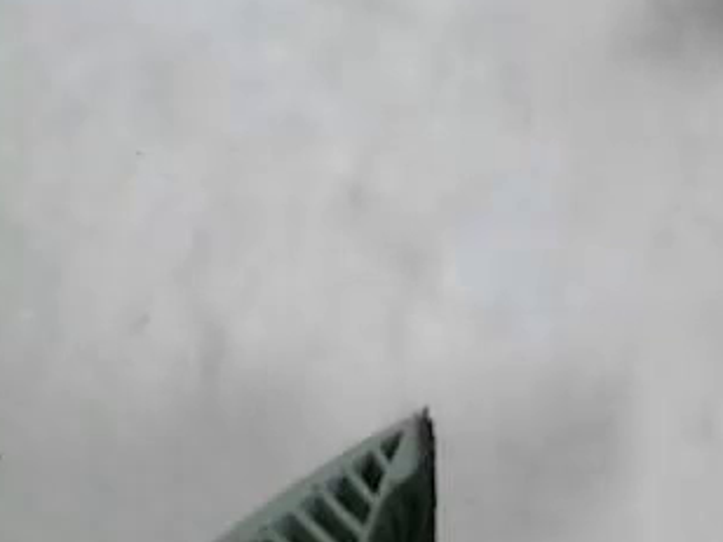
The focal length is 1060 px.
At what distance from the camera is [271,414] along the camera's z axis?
16.8cm

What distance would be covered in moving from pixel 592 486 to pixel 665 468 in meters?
0.011

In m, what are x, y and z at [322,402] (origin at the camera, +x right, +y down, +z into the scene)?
(-0.006, 0.020, 0.167)

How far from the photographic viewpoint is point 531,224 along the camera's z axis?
0.170 metres

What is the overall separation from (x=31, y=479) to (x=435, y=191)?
7.7 cm

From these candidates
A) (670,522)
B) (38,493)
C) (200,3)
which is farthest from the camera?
(200,3)

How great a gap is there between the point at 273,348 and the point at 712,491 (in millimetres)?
71

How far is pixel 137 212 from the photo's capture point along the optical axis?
0.604 feet

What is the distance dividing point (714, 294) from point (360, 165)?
0.204ft

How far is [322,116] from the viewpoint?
0.184 m

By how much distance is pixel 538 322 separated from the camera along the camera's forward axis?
0.164m

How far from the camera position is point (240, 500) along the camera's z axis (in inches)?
6.46

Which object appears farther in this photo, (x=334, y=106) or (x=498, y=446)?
(x=334, y=106)

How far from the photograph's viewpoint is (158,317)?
0.177 meters

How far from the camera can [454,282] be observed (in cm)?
16.9

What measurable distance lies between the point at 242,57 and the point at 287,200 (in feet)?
0.097

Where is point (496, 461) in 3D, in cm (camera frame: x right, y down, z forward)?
(2.0, 2.9, 15.8)

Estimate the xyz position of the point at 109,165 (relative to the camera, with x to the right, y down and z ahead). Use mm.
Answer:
(-43, -18, 188)

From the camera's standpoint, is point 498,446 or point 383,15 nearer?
point 498,446

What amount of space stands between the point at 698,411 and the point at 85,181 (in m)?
0.109

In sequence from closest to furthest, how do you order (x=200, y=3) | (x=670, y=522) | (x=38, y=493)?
(x=670, y=522) → (x=38, y=493) → (x=200, y=3)

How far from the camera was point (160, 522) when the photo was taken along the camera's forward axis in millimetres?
165

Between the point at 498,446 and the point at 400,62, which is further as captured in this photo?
the point at 400,62
